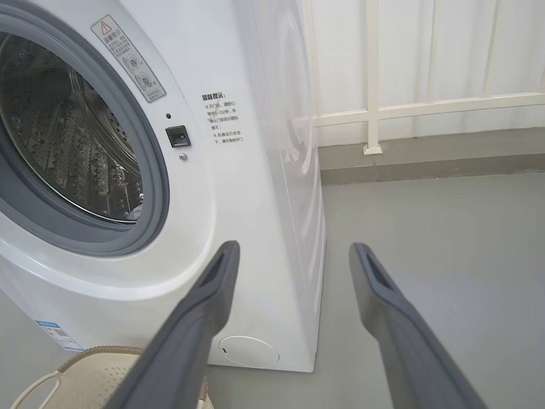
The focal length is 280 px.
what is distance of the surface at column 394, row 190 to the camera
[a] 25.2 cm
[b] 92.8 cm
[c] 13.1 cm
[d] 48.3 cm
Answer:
[b] 92.8 cm
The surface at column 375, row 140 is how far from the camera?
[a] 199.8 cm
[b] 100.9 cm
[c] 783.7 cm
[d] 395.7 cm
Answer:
[b] 100.9 cm
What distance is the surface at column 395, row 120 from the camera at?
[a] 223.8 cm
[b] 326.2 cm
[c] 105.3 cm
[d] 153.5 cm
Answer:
[c] 105.3 cm
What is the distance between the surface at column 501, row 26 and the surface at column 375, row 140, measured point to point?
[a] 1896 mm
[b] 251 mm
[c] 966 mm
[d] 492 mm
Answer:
[d] 492 mm
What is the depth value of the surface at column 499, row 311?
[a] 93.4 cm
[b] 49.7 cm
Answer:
[b] 49.7 cm
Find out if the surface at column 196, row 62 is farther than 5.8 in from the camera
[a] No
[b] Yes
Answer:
[b] Yes
